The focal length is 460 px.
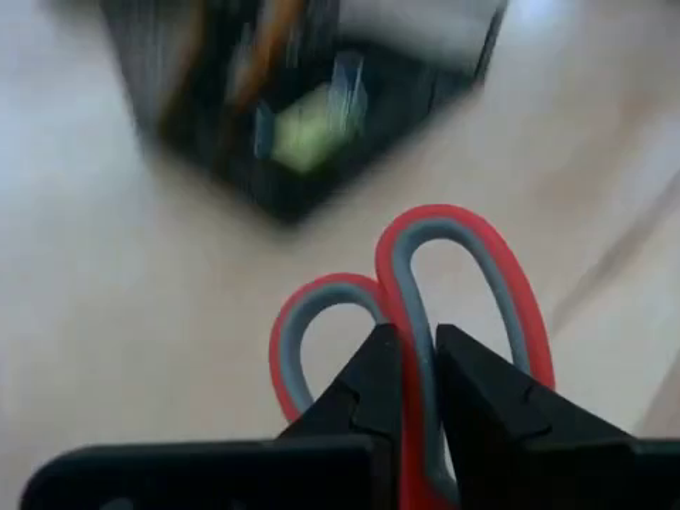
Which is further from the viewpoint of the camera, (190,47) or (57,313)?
(190,47)

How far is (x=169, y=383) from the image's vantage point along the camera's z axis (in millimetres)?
161

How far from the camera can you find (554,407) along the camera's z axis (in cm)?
6.4

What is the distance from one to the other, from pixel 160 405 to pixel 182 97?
145 millimetres

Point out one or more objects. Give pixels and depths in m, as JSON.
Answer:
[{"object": "red-handled scissors", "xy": [463, 285], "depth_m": 0.195}]

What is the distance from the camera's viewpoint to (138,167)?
22.7cm

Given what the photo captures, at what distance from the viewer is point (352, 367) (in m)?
0.082

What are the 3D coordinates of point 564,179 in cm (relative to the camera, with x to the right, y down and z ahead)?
(12.4, -4.2, 24.5)

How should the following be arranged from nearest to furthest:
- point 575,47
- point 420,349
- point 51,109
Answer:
point 420,349, point 51,109, point 575,47

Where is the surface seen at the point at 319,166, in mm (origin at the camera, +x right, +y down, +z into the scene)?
(-10, -45, 236)

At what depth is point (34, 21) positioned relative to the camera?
302mm

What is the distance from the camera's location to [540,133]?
27.0 centimetres

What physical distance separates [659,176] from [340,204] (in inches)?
7.47

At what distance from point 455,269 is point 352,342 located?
5.9cm

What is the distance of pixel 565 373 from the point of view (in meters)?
0.171

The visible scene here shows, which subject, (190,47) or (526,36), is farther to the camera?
(526,36)

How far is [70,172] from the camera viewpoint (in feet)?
0.728

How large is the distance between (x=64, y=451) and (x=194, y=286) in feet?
0.224
